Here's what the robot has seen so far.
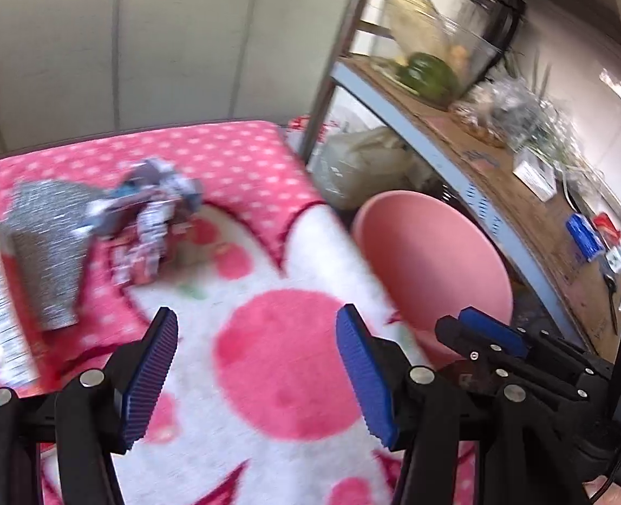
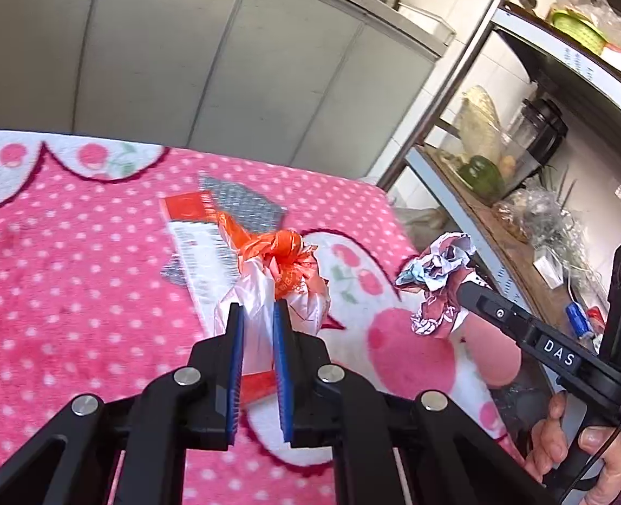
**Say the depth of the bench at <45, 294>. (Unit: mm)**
165

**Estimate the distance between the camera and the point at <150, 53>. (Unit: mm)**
738

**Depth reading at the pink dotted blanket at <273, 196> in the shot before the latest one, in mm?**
287

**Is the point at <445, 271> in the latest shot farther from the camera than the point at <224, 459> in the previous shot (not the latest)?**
yes

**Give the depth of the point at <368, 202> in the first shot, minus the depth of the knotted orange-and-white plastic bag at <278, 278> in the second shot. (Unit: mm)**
239

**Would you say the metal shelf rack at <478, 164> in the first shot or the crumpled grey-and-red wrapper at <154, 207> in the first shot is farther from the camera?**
metal shelf rack

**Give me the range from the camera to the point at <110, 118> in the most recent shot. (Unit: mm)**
839

